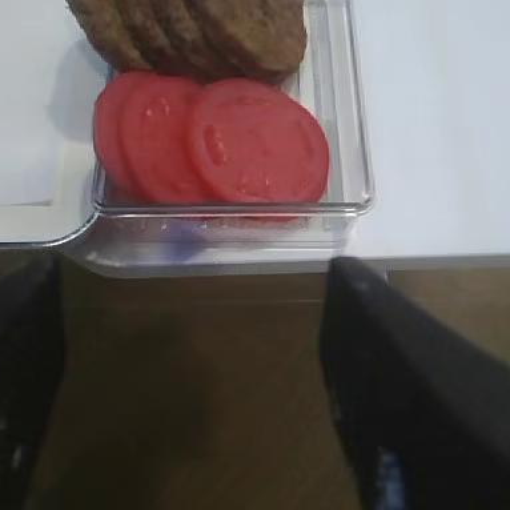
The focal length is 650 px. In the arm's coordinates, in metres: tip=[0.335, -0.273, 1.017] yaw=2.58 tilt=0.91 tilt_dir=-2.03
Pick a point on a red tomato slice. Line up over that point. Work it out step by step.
Red tomato slice: at (258, 147)
Going straight down, the gripper lands at: (246, 444)
Offset right in the image ≈ 0.013 m
Offset up in the image ≈ 0.139 m
Image right, in the arm's axes = (cos(yaw), sin(yaw)) = (cos(2.58), sin(2.58)) = (-0.846, 0.533)
Image up, in the arm's axes = (-sin(yaw), cos(yaw)) = (-0.533, -0.846)
Move = offset right × image right + offset up × image up = 0.013 × (-0.846, 0.533) + 0.139 × (-0.533, -0.846) = (-0.085, -0.111) m
New position = tip + move = (0.335, -0.273) + (-0.085, -0.111) = (0.250, -0.384) m
Length of the move = √((-0.085)² + (-0.111)²) = 0.140 m
Lined up already (within 0.02 m)? 0.140 ≥ 0.02, so no
